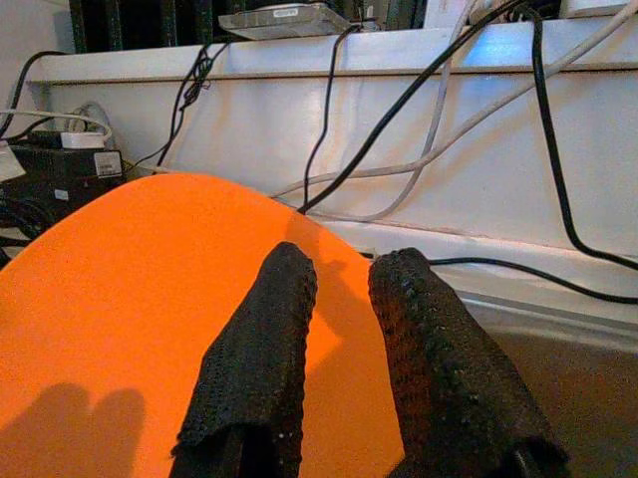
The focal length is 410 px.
From the camera, how far is the surface at (354, 44) in centimeters?
Answer: 39.9 cm
Measure the straight-line distance from the surface at (176, 54) to the surface at (354, 44). Give it in centimeters.
Answer: 23.8 cm
Measure how much further back the surface at (267, 166) is relative to the surface at (263, 292). Give it in centimeters.
Answer: 41.4 cm
what is distance of the surface at (525, 230) to the camera
Give it in centimeters.
Answer: 39.1 cm
For the log: distance between the surface at (431, 215) and the surface at (583, 322) in centimeters?
Answer: 16.9 cm
Who's closer to the camera, the surface at (583, 322) or the surface at (431, 215)?
Answer: the surface at (583, 322)
Guess how far the surface at (176, 54) is from the lens. Give it in centimeters.
Answer: 49.6 cm
